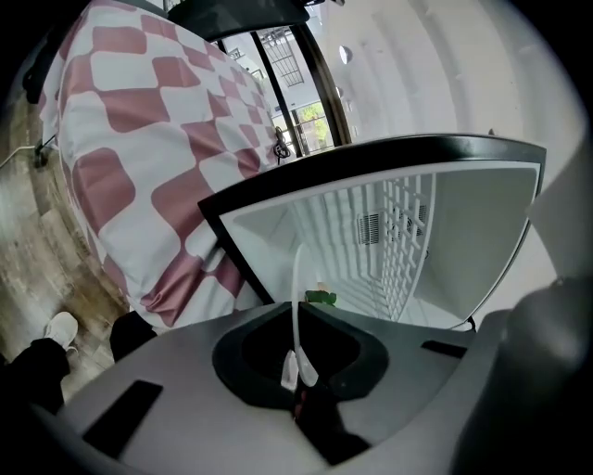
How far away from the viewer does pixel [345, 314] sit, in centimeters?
7.9 cm
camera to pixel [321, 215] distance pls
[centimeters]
33.5 cm
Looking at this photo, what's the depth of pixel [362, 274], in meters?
0.415 m
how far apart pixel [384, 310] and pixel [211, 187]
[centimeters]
46.8 cm
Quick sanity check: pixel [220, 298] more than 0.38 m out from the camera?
no
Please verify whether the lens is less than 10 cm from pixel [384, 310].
no
